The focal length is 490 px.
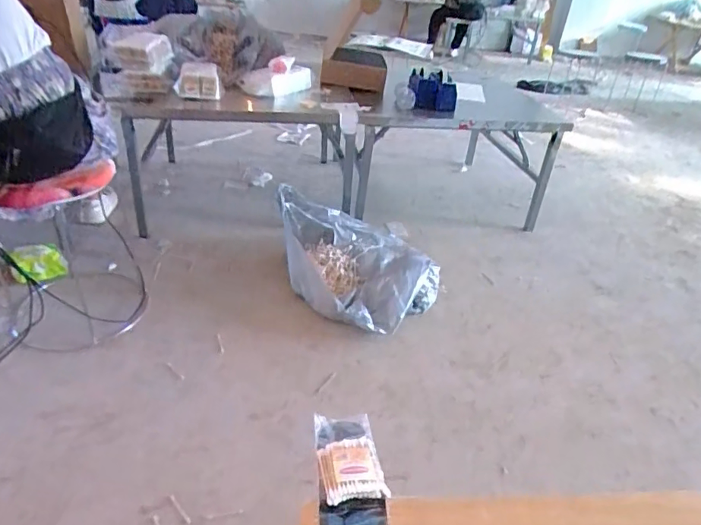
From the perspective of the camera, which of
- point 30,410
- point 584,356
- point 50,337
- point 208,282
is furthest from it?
point 208,282

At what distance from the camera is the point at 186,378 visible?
1269 millimetres

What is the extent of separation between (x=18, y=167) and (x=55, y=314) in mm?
430

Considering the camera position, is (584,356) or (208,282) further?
(208,282)

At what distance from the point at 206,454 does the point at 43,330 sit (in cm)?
57.9

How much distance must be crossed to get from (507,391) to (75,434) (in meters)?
1.068

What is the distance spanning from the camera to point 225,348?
1381 millimetres

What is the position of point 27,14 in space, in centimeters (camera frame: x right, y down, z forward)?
(-66.5, -51.3, 100.8)

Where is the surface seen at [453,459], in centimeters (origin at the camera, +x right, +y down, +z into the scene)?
(24.5, 47.1, 116.9)

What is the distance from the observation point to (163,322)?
1467mm

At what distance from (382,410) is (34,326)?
93.6 cm

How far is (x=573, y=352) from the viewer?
1.474 metres

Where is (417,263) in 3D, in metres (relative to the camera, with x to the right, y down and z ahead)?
(0.213, 0.004, 1.561)

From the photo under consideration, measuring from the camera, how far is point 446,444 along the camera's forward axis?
1201mm

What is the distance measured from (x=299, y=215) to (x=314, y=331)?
0.397 m

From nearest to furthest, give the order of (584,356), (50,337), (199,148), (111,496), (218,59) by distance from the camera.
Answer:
(111,496) → (50,337) → (584,356) → (218,59) → (199,148)

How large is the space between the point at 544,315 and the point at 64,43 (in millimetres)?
1677

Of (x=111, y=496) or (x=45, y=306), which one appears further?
(x=45, y=306)

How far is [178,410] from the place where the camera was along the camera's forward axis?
119.6 cm

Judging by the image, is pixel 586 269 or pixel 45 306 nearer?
pixel 45 306

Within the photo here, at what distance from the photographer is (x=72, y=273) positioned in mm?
1514

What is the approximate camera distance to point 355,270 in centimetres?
154.2

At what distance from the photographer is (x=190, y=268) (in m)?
1.735
